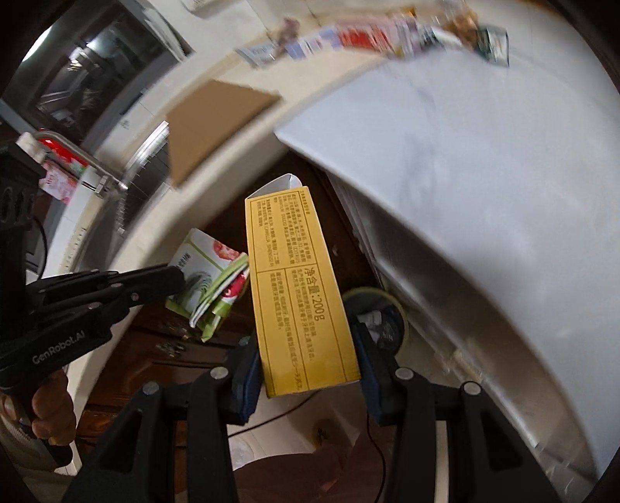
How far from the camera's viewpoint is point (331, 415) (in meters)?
0.69

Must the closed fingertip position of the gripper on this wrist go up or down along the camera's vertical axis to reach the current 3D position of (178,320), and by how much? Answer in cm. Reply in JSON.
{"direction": "down", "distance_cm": 4.9}

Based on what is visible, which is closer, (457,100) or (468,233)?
(468,233)

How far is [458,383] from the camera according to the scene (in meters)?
0.58

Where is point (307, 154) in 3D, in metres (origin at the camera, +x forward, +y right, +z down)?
(0.173, -0.002, -0.087)

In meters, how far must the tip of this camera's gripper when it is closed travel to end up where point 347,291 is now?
0.50

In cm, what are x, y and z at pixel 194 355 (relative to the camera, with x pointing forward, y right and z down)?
(40.3, -22.7, 17.5)

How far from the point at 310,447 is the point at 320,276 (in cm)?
84.8

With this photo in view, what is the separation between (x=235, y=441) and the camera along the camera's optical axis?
30.16 inches

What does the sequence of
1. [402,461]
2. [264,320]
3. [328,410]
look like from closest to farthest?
[402,461], [264,320], [328,410]

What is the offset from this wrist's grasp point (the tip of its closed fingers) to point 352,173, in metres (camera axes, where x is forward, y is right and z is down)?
(0.016, 0.026, -0.097)

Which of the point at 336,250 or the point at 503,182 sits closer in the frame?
the point at 503,182

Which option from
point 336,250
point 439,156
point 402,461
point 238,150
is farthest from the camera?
point 336,250

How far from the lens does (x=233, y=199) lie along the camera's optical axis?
0.24m

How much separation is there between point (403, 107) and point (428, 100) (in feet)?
0.09

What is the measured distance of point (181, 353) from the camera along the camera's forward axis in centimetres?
37.5

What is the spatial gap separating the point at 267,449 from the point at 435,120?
1040mm

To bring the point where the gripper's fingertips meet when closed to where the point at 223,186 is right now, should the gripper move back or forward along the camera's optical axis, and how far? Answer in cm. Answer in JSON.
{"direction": "forward", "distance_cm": 9.0}

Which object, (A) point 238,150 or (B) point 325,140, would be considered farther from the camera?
(A) point 238,150

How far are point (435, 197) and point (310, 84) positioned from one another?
21.0 cm

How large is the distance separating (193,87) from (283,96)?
1.578ft

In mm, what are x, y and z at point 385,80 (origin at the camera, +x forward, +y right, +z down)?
(176, 75, -186)

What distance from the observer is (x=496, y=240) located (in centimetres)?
9.5

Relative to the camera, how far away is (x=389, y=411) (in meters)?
0.06

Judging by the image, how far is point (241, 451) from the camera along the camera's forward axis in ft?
2.43

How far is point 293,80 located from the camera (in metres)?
0.24

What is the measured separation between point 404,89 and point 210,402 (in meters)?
0.26
